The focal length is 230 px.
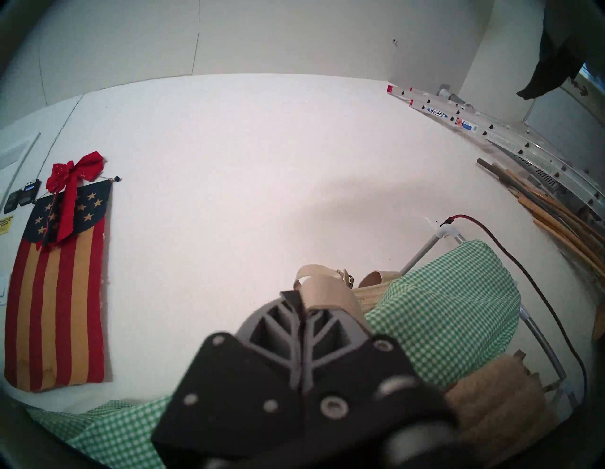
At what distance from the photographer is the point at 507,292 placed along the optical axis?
0.920 ft

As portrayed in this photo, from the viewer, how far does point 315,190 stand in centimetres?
90.2

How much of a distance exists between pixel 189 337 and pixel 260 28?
87.89 inches

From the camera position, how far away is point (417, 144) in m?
1.39

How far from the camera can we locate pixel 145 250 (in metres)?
0.61

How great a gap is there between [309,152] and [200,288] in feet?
2.65

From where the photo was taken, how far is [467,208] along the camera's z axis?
1.00 m

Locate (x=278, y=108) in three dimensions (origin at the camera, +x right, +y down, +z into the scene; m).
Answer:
(-0.140, -0.792, 1.411)

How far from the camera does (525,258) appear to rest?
847 mm

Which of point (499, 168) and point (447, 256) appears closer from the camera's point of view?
point (447, 256)

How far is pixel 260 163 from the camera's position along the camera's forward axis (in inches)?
38.35

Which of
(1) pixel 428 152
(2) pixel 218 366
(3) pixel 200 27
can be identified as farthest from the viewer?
(3) pixel 200 27

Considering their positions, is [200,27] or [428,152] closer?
[428,152]

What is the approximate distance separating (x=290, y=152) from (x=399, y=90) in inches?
67.32

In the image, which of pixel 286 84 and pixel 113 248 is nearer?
pixel 113 248

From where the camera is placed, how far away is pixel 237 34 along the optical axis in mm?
1605

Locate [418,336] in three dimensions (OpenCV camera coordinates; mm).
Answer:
(104, 92, 192)

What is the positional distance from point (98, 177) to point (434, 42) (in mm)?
3633

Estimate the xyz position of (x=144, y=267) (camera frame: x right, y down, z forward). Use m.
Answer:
(-0.422, 0.093, 0.577)

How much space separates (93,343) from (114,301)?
115mm

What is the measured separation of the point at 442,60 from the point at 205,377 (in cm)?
397.7

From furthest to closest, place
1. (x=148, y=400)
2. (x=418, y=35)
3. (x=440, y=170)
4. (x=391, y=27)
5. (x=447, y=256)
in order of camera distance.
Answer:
(x=418, y=35) → (x=391, y=27) → (x=440, y=170) → (x=148, y=400) → (x=447, y=256)

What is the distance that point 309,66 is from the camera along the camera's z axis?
2055 millimetres
